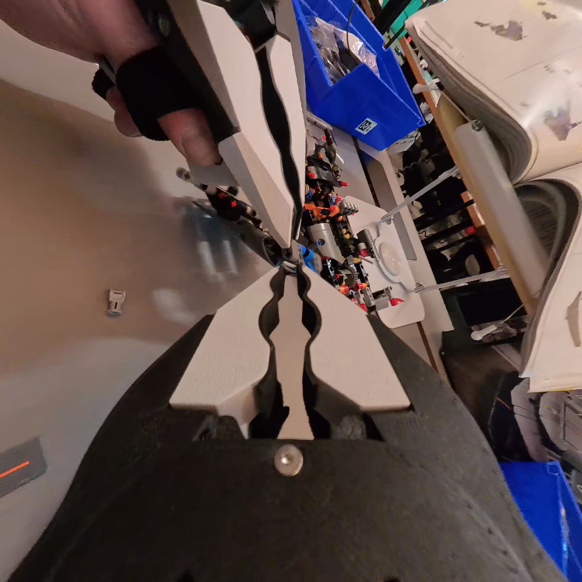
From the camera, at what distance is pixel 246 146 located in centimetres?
10.6

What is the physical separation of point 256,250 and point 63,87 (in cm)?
18.7

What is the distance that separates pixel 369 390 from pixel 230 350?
0.043 metres

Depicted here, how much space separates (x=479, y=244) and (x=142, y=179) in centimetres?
159.6

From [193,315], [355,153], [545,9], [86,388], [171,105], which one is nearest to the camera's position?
[171,105]

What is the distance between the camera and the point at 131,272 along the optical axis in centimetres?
16.7

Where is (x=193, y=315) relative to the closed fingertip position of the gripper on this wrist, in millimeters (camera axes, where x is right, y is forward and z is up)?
(-74, 33, -33)

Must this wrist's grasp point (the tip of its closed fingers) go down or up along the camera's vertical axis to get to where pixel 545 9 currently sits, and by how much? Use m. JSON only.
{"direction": "up", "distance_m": 0.304}

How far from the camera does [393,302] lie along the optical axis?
28.2 cm

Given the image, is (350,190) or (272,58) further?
(350,190)

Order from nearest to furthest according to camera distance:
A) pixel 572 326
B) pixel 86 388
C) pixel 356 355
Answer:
pixel 356 355 < pixel 86 388 < pixel 572 326

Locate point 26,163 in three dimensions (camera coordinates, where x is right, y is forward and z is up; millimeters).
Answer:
(-162, 149, 78)

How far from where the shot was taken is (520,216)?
0.259 metres

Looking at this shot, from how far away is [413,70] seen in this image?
1.614m

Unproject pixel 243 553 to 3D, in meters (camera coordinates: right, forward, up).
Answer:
(-0.007, 0.038, -0.041)

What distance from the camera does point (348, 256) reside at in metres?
0.299

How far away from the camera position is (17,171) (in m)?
0.145

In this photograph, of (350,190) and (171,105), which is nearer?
(171,105)

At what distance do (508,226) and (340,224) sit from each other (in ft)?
0.599

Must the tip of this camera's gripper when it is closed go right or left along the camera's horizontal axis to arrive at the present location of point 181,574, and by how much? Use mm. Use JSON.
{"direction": "left", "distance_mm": 17}

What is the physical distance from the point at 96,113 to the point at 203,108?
0.501ft

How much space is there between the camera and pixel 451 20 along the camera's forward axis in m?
0.288

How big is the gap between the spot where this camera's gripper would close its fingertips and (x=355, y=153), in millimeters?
451

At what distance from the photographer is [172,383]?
0.224ft

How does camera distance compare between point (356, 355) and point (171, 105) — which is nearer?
point (356, 355)

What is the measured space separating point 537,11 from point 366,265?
1.104ft

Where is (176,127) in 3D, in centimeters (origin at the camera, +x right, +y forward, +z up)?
(-5.3, 11.3, 7.6)
